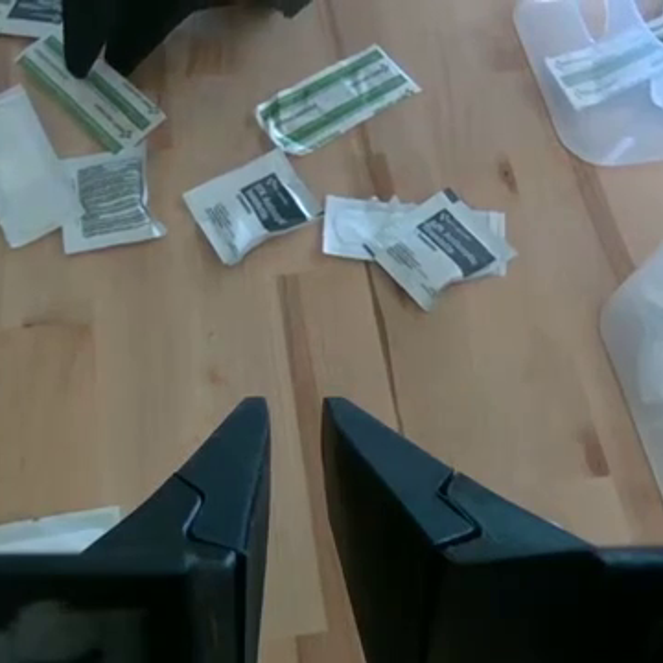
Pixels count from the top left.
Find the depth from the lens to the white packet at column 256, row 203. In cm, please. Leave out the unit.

30.2

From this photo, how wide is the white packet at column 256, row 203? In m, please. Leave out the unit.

0.056

